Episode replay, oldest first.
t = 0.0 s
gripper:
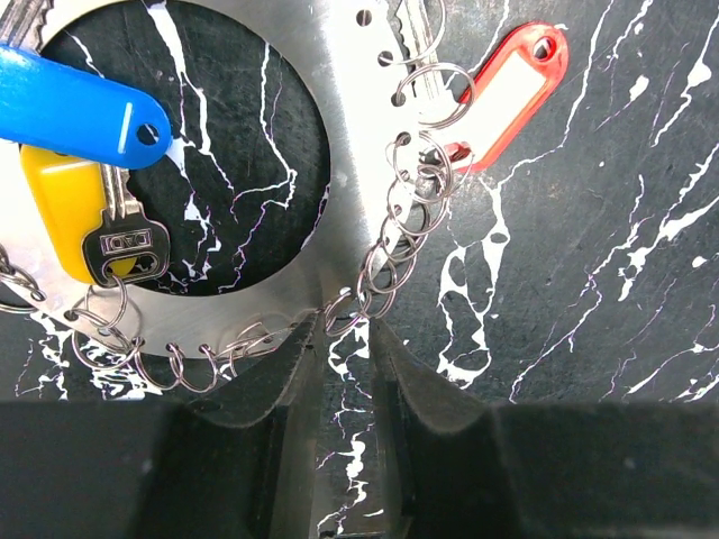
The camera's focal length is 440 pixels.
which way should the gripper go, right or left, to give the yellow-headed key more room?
right
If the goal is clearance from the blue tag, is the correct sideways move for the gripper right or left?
right
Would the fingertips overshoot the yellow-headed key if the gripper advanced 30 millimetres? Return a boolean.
True
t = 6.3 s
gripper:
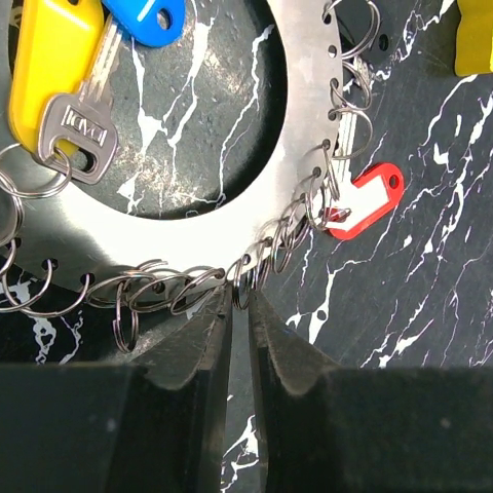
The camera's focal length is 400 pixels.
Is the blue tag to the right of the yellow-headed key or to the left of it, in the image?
right
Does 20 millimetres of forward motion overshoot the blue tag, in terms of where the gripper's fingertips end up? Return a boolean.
False
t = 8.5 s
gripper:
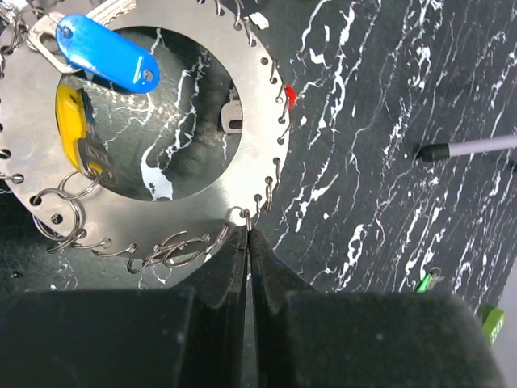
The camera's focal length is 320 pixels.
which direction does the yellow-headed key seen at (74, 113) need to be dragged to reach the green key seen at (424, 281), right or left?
right
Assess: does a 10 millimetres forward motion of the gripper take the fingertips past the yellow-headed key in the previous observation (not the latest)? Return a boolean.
False
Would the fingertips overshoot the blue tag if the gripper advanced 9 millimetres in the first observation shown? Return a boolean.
False
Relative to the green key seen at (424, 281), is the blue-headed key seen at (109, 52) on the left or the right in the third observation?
left
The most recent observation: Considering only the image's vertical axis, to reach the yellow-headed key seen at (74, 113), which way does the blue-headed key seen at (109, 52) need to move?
down
